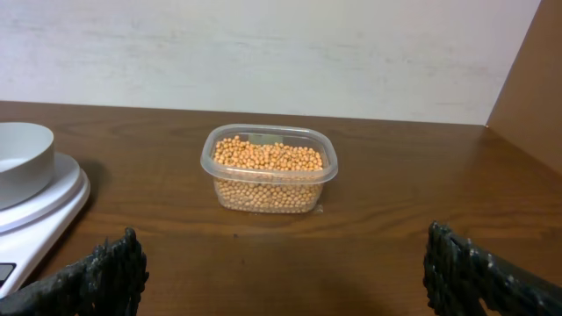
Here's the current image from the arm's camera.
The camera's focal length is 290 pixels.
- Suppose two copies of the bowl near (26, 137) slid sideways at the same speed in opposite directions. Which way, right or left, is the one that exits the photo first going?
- Left
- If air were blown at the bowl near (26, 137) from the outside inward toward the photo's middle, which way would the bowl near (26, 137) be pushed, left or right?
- Right
